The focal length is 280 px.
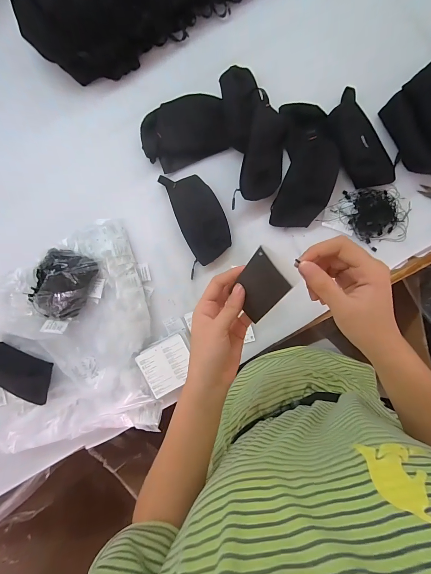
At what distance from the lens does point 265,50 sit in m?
0.664

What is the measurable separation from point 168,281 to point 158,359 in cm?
17.1

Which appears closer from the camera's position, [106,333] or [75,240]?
[106,333]

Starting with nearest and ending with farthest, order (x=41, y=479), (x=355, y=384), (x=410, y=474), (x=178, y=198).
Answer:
(x=410, y=474)
(x=355, y=384)
(x=178, y=198)
(x=41, y=479)

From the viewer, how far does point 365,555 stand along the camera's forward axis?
6.72 inches

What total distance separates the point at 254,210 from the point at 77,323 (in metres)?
0.444

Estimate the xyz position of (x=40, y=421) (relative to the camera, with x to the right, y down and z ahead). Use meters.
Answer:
(-0.360, 0.277, 0.573)

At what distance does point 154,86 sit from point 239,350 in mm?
659

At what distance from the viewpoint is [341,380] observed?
446mm

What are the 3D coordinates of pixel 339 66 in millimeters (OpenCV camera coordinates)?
(298, -530, 669)

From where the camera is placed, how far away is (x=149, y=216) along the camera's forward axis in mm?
611

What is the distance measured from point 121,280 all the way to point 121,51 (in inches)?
19.53

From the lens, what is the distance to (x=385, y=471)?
20.9 cm

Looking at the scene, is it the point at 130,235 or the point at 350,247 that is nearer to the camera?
the point at 350,247

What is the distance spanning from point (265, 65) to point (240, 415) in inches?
30.64

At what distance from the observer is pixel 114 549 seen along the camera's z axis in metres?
0.262

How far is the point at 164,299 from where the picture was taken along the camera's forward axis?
0.614 metres

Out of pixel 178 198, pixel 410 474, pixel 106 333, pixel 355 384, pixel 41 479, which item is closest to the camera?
pixel 410 474

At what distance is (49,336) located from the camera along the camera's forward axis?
57.0 cm

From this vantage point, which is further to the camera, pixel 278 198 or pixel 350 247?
pixel 278 198

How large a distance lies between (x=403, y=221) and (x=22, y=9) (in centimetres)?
88.0

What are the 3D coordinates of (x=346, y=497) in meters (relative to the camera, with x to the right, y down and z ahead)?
(0.096, 0.155, 0.204)

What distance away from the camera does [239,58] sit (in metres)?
0.659
